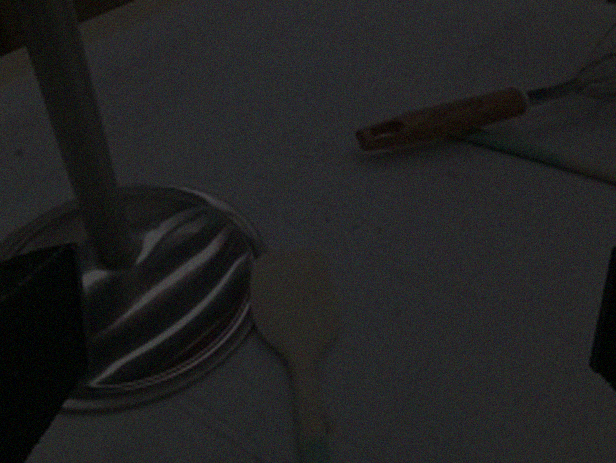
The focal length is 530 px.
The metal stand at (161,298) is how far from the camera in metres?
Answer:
Approximately 0.247 m.
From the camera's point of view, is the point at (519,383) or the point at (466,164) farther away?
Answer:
Looks like the point at (466,164).
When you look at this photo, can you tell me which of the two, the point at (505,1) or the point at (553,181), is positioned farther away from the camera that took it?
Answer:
The point at (505,1) is further away.
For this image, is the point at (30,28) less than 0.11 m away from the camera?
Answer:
no
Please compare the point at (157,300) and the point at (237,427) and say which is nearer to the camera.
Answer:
The closer one is the point at (237,427).
